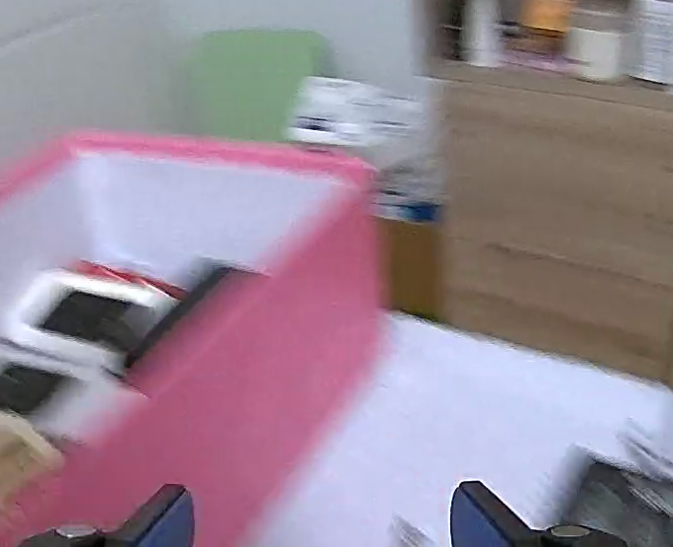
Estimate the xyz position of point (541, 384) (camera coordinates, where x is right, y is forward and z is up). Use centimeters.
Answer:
(10.0, 34.5, -5.3)

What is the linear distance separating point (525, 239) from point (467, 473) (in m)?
0.935

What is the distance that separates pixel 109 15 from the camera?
1538 mm

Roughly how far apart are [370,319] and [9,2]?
1299 mm

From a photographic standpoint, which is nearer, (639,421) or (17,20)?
(639,421)

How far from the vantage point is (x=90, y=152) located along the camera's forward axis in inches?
16.41

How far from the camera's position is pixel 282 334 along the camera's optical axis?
277 millimetres

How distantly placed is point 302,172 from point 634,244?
2.853ft

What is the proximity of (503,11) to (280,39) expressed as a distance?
590mm

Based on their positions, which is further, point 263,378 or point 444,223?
point 444,223

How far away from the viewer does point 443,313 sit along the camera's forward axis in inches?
57.61

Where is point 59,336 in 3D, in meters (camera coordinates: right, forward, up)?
(-0.154, 0.387, -0.033)

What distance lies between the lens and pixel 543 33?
3.700 ft

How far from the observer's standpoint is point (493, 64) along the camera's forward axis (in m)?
1.141

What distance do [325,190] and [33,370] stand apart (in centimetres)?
18.3

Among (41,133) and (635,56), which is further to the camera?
(41,133)

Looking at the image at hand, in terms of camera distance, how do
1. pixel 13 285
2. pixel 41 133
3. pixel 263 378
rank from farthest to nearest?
1. pixel 41 133
2. pixel 13 285
3. pixel 263 378

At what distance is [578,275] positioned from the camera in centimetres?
116.4

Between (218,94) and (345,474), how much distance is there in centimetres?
153.5

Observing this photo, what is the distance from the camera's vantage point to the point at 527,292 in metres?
1.241

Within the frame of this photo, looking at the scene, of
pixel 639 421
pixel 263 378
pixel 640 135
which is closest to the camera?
pixel 263 378

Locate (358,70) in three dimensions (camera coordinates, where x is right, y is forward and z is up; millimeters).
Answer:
(48, 1565, 444)

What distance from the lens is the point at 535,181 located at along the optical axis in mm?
1128
